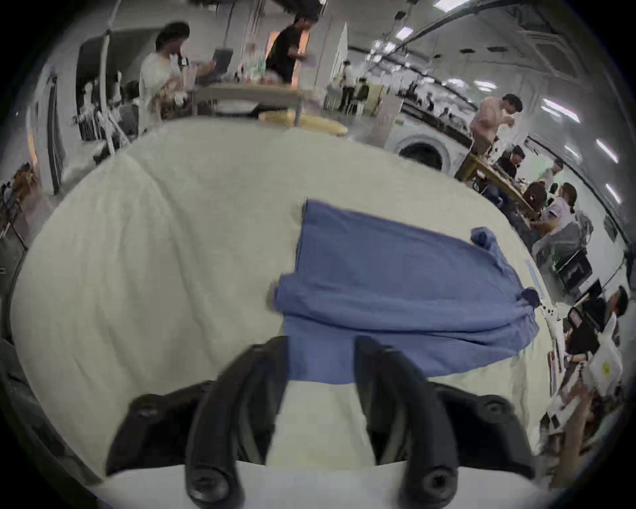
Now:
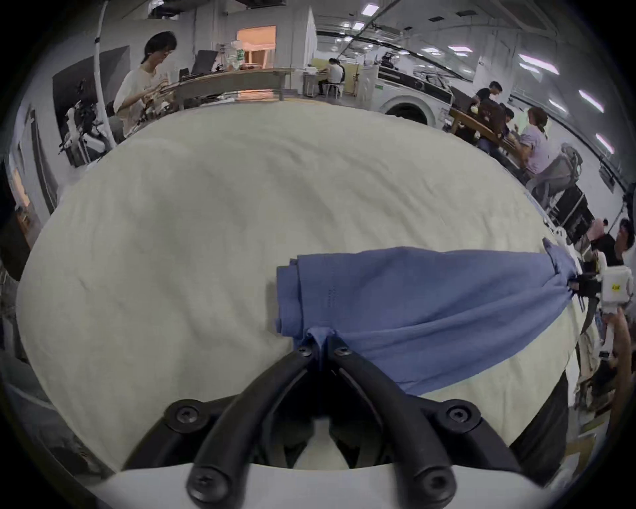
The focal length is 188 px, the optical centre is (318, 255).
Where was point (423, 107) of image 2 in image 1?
[441, 150]
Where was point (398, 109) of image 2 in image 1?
[415, 149]
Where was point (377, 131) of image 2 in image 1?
[388, 197]
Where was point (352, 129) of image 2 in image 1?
[360, 195]
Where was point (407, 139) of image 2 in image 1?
[419, 210]
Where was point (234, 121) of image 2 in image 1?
[232, 162]
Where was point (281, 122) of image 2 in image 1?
[282, 176]
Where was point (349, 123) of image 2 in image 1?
[360, 181]
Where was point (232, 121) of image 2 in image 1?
[230, 160]
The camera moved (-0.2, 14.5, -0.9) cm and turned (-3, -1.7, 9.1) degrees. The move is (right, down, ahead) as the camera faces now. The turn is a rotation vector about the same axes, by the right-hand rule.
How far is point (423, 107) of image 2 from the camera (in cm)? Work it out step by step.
Match in image 1: (441, 150)
Lens distortion: too large to triangulate
Estimated depth ~ 89.7 cm
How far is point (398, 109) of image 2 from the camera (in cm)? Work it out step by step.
Match in image 1: (415, 149)
Lens distortion: too large to triangulate
Estimated depth ~ 95.7 cm
